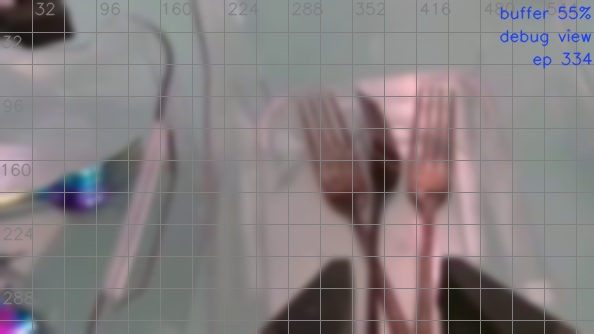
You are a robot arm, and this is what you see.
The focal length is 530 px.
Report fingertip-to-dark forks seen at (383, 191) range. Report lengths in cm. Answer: About 19cm.
